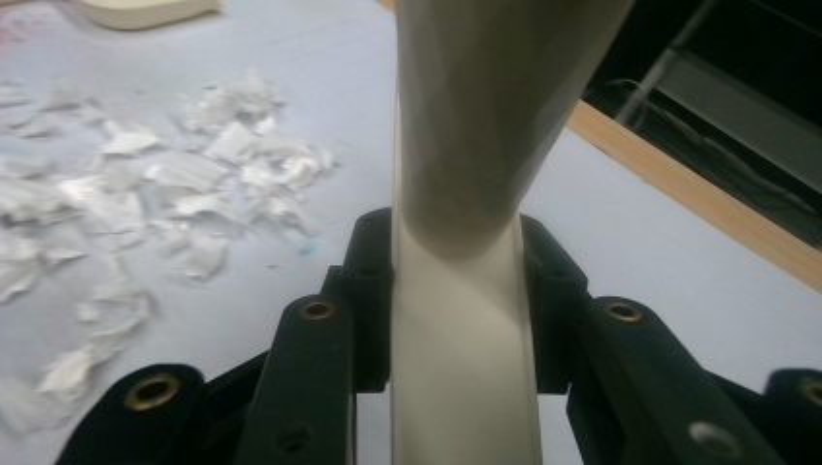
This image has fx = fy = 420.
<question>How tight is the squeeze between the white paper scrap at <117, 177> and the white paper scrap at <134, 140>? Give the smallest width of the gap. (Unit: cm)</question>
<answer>1.1</answer>
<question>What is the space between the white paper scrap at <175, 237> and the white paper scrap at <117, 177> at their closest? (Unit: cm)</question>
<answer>3.0</answer>
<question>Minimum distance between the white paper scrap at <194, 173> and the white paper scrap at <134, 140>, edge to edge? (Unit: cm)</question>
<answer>1.7</answer>
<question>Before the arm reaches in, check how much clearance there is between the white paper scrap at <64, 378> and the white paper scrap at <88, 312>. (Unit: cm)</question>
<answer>1.4</answer>
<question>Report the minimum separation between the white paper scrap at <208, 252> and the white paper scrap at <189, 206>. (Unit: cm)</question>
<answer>1.4</answer>
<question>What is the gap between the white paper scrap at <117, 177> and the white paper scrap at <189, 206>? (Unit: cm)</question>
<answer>2.5</answer>
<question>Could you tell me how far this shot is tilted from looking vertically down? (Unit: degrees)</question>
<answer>39</answer>
